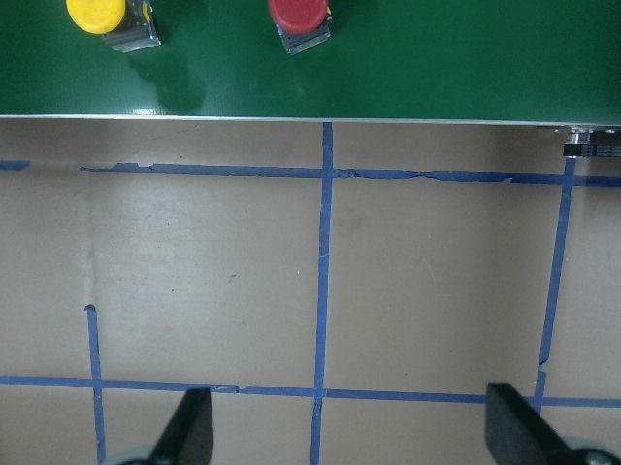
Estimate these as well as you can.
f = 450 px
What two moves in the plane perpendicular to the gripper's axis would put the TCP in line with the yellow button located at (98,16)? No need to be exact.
left by 16cm and up by 19cm
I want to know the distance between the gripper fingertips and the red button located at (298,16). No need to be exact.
approximately 26cm
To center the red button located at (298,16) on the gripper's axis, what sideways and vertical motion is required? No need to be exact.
left by 2cm and up by 19cm
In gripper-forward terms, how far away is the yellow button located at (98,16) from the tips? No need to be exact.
approximately 17cm
